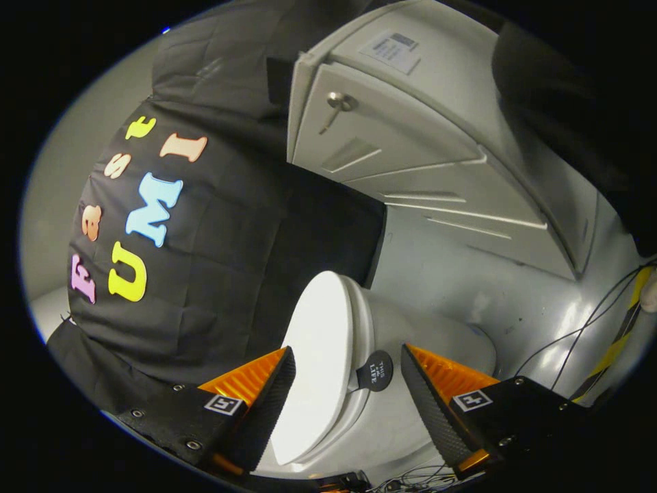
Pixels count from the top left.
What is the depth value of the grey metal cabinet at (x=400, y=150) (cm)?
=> 18.1
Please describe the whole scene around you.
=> My two black and orange gripper fingers are spread in front of a white, rounded container with a dark tag on it. Beyond it are a grey metal cabinet and a dark cloth with colourful letters spelling 'Fast UMI'. Some dark cables and a yellow and black stripe are visible on the right.
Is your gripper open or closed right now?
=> It's open.
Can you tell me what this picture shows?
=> It's a fisheye view of my gripper in front of a white, rounded container, with a grey metal cabinet and a dark cloth with colourful letters behind it.
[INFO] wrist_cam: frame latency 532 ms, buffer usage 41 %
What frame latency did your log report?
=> The log reported a frame latency of 532 ms.
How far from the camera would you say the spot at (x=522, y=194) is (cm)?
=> 13.3
